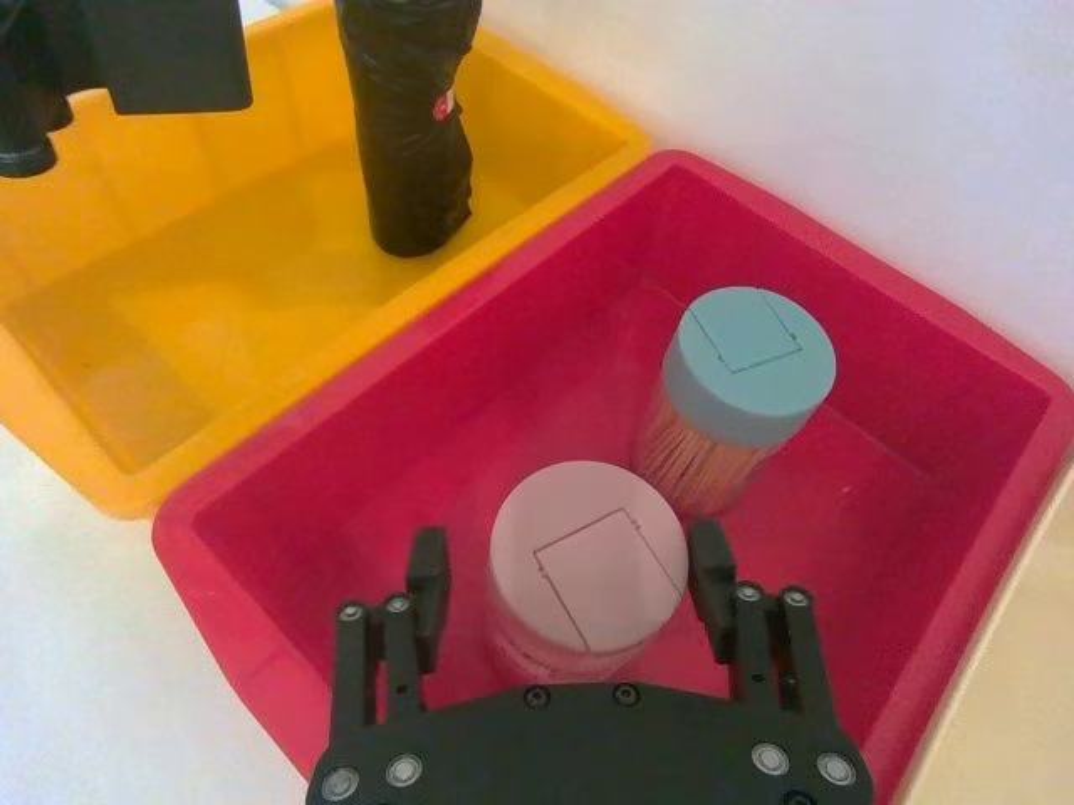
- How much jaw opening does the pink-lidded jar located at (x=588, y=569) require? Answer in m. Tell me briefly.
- Close to 0.050 metres.
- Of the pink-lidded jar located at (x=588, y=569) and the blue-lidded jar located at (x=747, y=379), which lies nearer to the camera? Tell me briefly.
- The pink-lidded jar is nearer.
